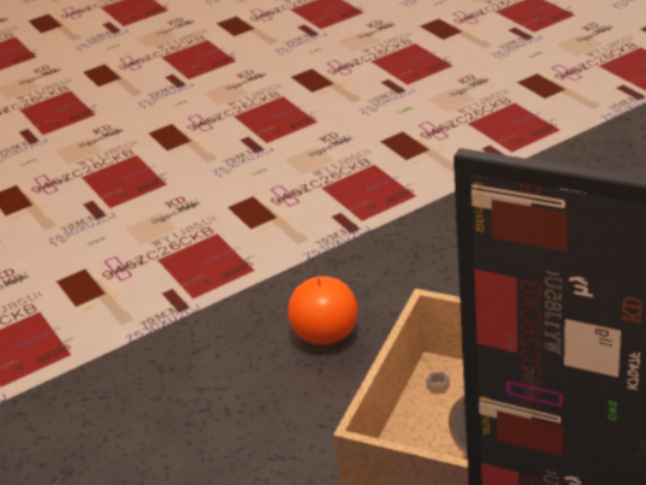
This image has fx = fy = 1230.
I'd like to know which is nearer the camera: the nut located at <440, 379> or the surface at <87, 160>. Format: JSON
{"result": "nut located at <440, 379>"}
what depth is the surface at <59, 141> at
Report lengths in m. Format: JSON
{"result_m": 2.885}
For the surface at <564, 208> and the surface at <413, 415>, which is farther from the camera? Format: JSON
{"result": "surface at <413, 415>"}
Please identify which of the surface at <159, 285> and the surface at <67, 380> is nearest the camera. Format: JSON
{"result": "surface at <67, 380>"}
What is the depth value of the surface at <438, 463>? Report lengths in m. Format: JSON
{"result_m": 0.995}
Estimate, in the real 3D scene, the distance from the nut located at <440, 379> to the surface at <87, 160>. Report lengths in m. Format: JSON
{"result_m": 1.791}
